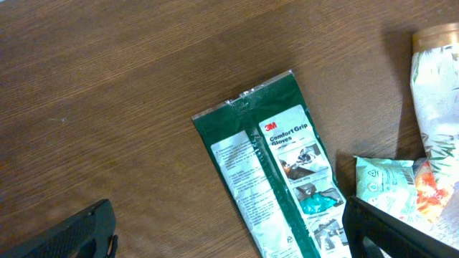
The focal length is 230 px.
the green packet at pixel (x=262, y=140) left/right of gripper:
right
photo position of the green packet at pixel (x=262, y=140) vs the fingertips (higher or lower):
higher
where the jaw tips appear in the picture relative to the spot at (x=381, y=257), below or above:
above
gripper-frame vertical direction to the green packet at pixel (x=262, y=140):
down
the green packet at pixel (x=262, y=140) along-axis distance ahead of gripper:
7.6 inches
